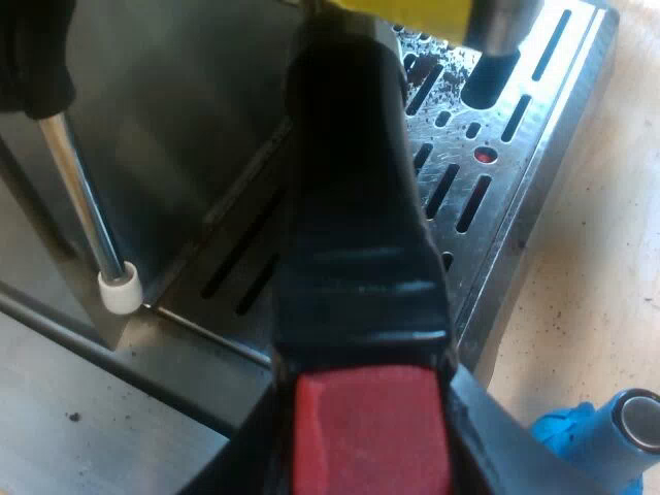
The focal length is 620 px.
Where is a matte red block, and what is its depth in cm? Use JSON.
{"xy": [371, 433], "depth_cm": 8.5}
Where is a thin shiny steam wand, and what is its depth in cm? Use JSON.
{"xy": [77, 196], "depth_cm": 17.6}
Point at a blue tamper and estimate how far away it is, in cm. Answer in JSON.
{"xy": [608, 428], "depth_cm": 22.0}
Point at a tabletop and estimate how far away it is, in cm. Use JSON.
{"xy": [608, 258], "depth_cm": 33.9}
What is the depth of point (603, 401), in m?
0.292
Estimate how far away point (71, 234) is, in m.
0.194
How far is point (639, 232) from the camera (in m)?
0.350
